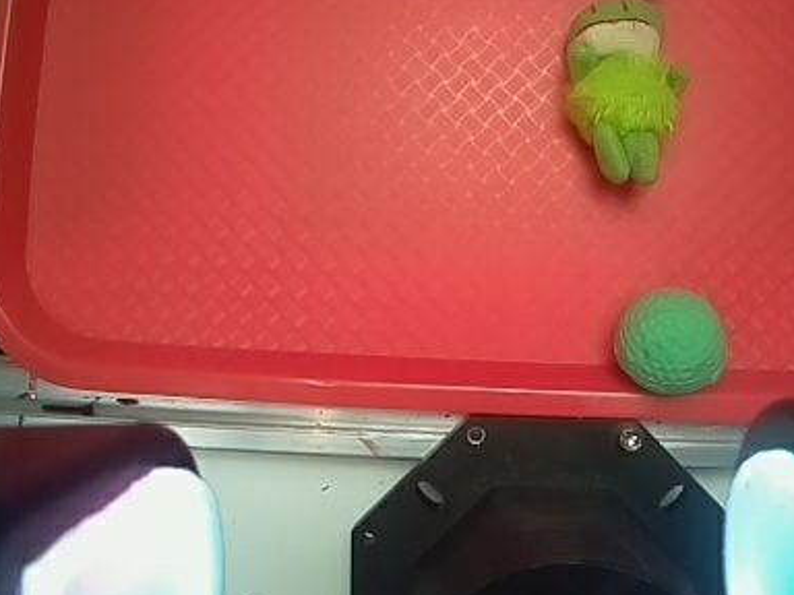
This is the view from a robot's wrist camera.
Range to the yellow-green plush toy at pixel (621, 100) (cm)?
25.3 cm
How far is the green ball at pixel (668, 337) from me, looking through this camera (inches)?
9.8 in
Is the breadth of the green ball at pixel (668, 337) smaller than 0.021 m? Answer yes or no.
no
